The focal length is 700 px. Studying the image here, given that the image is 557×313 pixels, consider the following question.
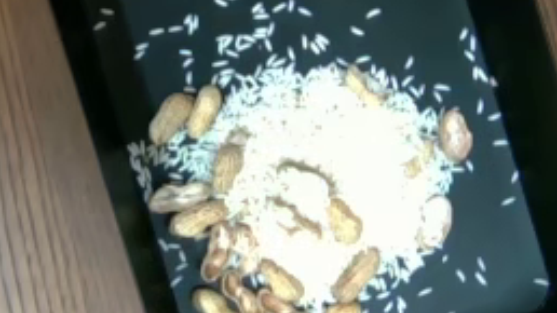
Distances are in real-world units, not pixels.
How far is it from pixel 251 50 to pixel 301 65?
23 mm

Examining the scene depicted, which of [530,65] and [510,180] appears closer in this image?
[530,65]

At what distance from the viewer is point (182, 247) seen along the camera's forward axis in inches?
12.73

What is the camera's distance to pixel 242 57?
1.062 ft

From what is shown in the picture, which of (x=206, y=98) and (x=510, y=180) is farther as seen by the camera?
(x=510, y=180)

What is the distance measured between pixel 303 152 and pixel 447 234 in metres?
0.077

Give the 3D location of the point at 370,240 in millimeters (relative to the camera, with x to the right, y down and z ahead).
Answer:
(39, 38, 327)

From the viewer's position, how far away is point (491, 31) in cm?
33.0

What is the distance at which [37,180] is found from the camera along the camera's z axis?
31.9 cm

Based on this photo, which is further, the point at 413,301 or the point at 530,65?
the point at 413,301

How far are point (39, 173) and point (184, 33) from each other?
0.310 feet

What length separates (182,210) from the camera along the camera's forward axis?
31.9 centimetres

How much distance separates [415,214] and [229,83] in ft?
0.336

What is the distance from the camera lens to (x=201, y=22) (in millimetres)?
322

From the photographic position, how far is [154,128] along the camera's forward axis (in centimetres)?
31.6

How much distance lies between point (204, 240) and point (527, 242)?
0.482 feet

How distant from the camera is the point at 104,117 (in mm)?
313

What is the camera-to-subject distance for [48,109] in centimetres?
31.8

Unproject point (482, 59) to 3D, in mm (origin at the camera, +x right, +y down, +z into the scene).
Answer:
(89, -44, 337)

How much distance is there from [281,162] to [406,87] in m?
0.067

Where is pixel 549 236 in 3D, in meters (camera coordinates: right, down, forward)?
(0.118, 0.036, 0.338)
